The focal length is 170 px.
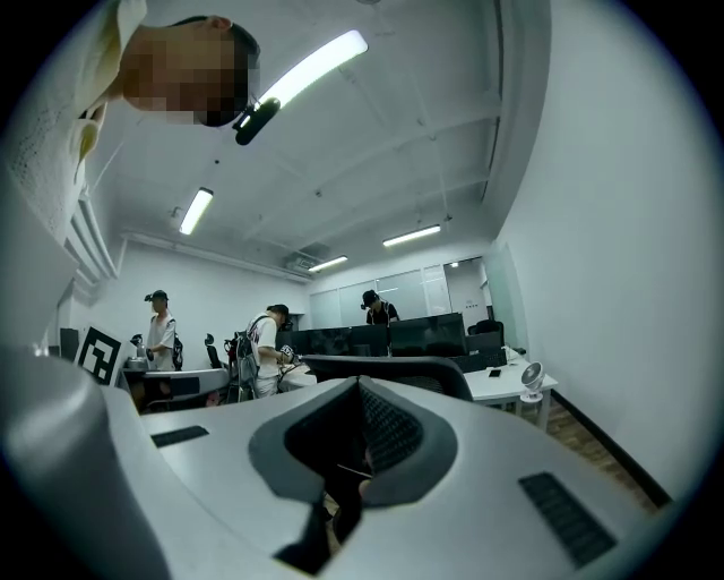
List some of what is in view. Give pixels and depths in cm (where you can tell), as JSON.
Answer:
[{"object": "black curved-back office chair", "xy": [431, 365], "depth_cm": 19.5}, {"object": "white counter", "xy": [499, 386]}]

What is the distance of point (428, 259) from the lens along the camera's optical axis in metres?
3.699

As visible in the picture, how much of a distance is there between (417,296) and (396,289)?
0.534 meters

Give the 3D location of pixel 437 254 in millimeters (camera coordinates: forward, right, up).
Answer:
(3619, 1676, 806)

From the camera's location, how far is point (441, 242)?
141.41 inches

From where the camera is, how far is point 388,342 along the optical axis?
1799mm

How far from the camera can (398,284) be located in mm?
3961

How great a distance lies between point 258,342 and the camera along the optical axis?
4.235 feet

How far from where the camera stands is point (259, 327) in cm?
133.8

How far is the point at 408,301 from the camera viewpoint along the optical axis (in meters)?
3.786

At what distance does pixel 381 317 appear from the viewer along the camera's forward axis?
2381 mm

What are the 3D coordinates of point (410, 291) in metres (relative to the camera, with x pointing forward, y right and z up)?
(3.810, 1.081, -0.035)
